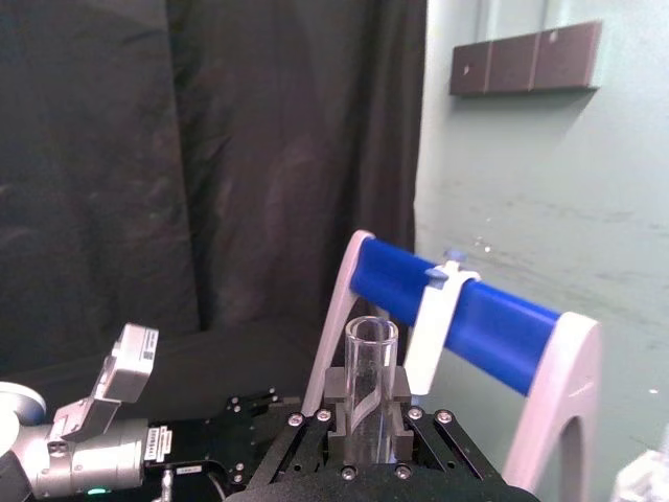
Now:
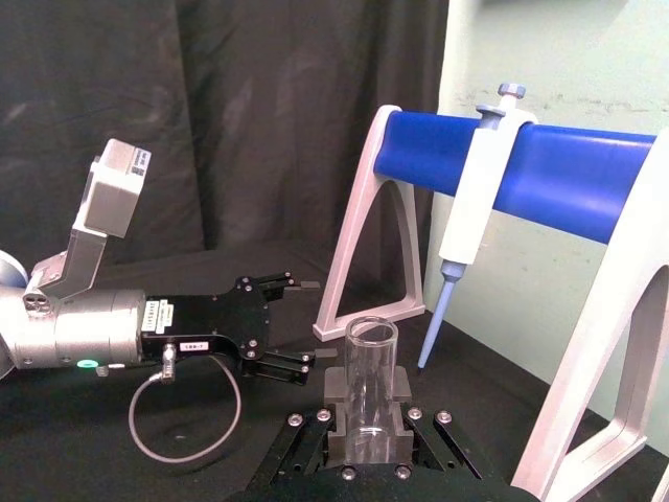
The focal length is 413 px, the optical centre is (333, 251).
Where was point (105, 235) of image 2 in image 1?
[119, 401]
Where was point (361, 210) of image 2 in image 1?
[339, 321]
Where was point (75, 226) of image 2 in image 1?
[96, 395]
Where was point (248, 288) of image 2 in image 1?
[237, 408]
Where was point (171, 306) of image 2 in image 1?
[170, 433]
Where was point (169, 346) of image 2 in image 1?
[168, 472]
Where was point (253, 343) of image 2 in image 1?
[240, 466]
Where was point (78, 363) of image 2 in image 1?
[89, 491]
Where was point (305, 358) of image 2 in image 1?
hidden
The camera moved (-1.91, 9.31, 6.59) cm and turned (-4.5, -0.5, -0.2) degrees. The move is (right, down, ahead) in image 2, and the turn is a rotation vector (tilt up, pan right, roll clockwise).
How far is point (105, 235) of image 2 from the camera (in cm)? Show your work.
In image 1: (119, 401)
Lens distortion: small
Without the rotation = (119, 401) rotated by (4.5, 0.5, 0.2) degrees = (128, 364)
Parallax in y = 364 − 235 = 129 px
Pixels from centre = 364 − 251 = 113 px
Depth = (focal length × move down − pixels from centre × move ahead) ÷ parallax = (413 × 9.31 − 113 × 6.59) ÷ 129 = (3845.03 − 744.67) ÷ 129 = 3100.36 ÷ 129 = 24.0 cm
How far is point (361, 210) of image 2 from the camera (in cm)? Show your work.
In image 1: (339, 321)
Lens distortion: small
Without the rotation = (339, 321) rotated by (4.5, 0.5, 0.2) degrees = (342, 288)
Parallax in y = 288 − 210 = 78 px
Pixels from centre = 288 − 251 = 37 px
Depth = (focal length × move down − pixels from centre × move ahead) ÷ parallax = (413 × 9.31 − 37 × 6.59) ÷ 78 = (3845.03 − 243.83) ÷ 78 = 3601.2 ÷ 78 = 46.2 cm
